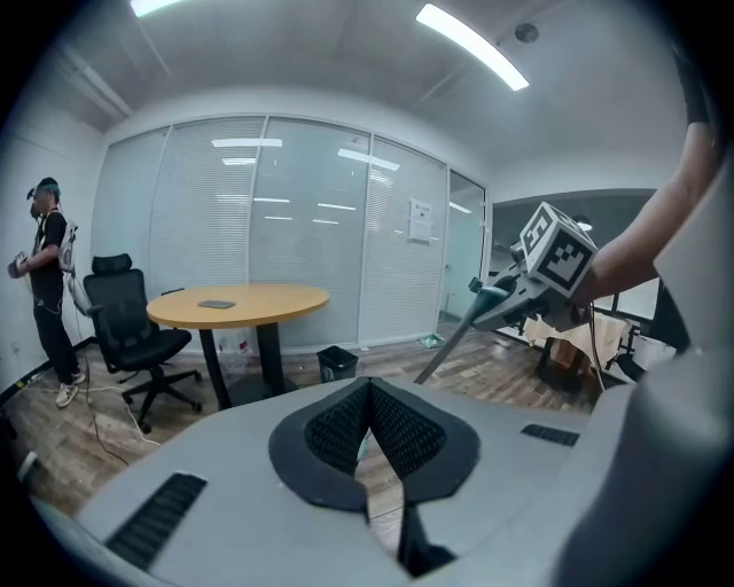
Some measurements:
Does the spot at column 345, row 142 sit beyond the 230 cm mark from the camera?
No
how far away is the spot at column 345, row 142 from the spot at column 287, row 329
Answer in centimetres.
195 cm
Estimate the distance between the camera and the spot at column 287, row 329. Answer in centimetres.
156 cm
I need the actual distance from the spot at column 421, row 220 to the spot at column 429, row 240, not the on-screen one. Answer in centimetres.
25 cm
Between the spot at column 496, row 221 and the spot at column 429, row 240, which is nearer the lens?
The spot at column 429, row 240
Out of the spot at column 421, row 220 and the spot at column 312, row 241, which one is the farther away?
The spot at column 421, row 220
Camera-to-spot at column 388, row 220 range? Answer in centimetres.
172 cm
